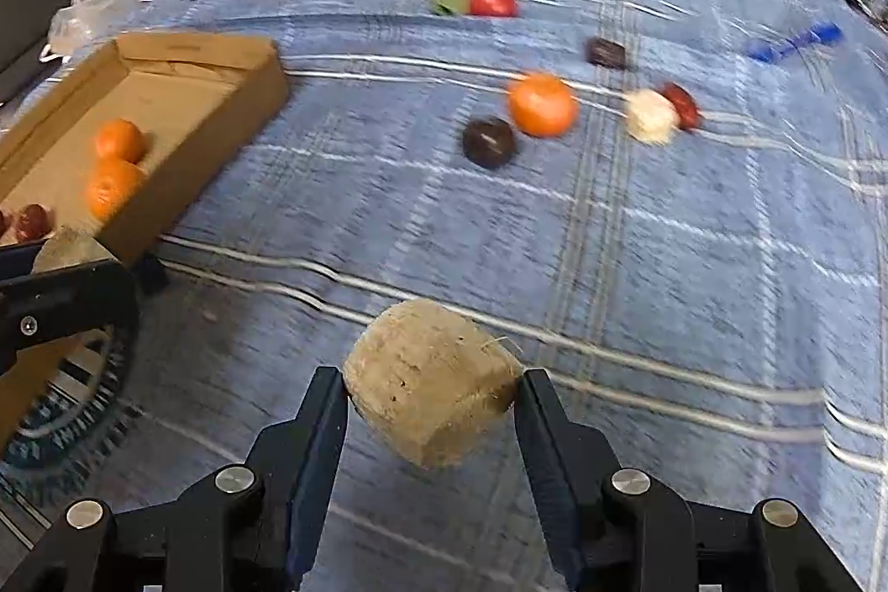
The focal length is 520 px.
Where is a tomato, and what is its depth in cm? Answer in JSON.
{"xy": [491, 1], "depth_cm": 30.9}
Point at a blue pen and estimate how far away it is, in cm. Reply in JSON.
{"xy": [794, 41], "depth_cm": 28.5}
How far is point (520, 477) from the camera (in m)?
0.155
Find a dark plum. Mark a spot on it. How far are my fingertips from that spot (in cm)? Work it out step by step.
Where the fingertips would meet: at (430, 388), depth ≈ 12.9 cm
Dark plum: at (487, 142), depth ≈ 23.3 cm
Forward = object depth - fingertip depth = 23.3 - 12.9 = 10.4 cm
Right of the fingertips ≈ 2.7 cm
Down from the fingertips ≈ -8.4 cm
Total distance = √(forward² + right² + down²) = √(10.4² + 2.7² + (-8.4)²) = 13.6 cm
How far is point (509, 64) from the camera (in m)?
0.289
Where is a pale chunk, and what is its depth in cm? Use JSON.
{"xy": [651, 117], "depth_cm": 23.4}
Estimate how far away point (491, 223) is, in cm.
22.2
